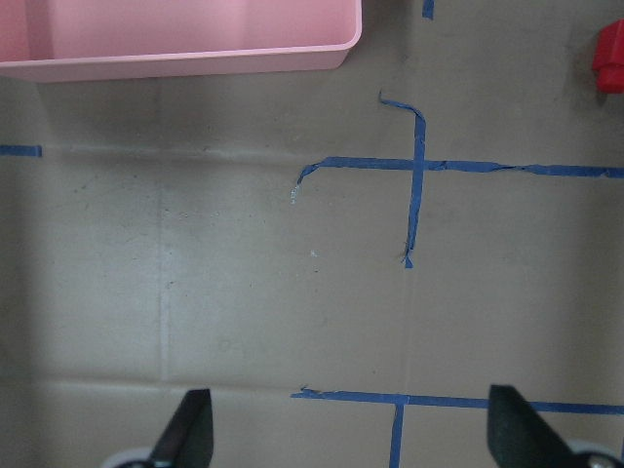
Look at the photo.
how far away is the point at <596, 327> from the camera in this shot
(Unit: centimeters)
45.1 cm
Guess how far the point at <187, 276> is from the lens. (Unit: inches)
18.1 in
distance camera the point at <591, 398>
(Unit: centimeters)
46.1 cm
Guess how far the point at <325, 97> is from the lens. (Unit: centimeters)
43.2 cm
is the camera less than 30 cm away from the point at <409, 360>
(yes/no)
No
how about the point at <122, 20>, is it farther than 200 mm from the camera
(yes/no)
Yes
